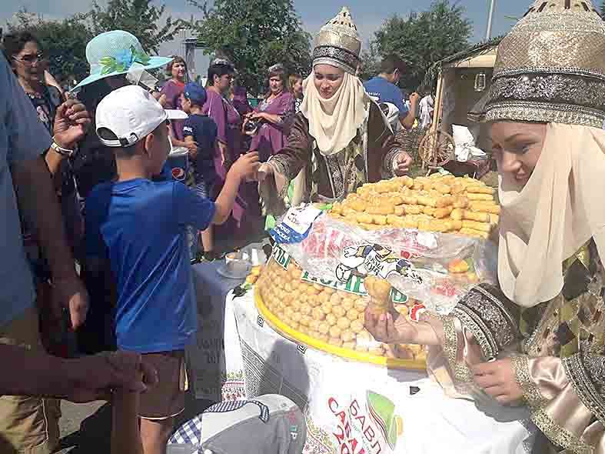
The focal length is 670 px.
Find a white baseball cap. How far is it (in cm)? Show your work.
Location: (131, 115)
Edges: (95, 121), (185, 113)
Size in the image = √((185 − 95)² + (121 − 113)²) = 90 px
True size ≈ 26.8 cm
Depth = focal length × true size ÷ size in the image = 670 × 26.8 ÷ 90 = 199.5 cm
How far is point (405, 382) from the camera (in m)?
1.899
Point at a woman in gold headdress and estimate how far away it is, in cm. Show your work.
Location: (333, 129)
Edges: (317, 200), (348, 11)
Size in the image = √((348 − 317)² + (200 − 11)²) = 192 px
True size ≈ 78.2 cm
Depth = focal length × true size ÷ size in the image = 670 × 78.2 ÷ 192 = 272.9 cm
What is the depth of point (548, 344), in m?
1.680
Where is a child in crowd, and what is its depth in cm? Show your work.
Location: (202, 153)
Edges: (194, 82), (210, 259)
Size in the image = √((210 − 194)² + (259 − 82)²) = 178 px
True size ≈ 112.4 cm
Depth = focal length × true size ÷ size in the image = 670 × 112.4 ÷ 178 = 423.1 cm
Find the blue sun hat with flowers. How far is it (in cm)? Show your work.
Location: (117, 56)
Edges: (88, 60), (172, 58)
Size in the image = √((172 − 88)² + (60 − 58)²) = 84 px
True size ≈ 32.8 cm
Depth = focal length × true size ÷ size in the image = 670 × 32.8 ÷ 84 = 261.6 cm
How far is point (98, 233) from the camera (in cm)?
204.7
